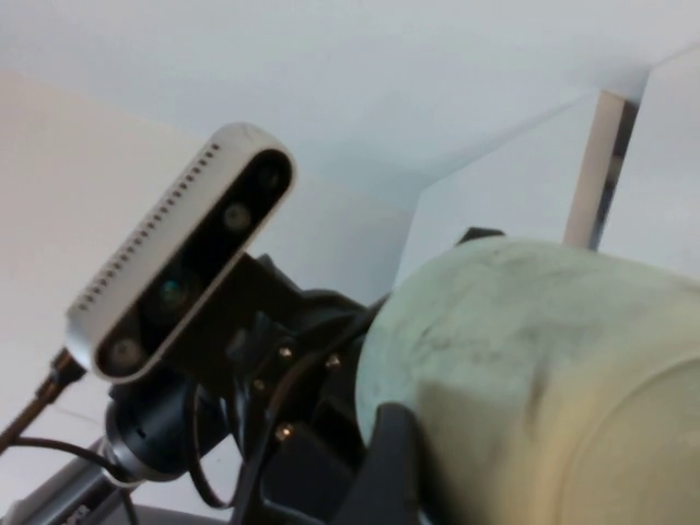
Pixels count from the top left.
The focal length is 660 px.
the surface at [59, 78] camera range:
131.0 cm
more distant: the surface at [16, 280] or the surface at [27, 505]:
The surface at [16, 280]
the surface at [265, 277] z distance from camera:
23.2 cm
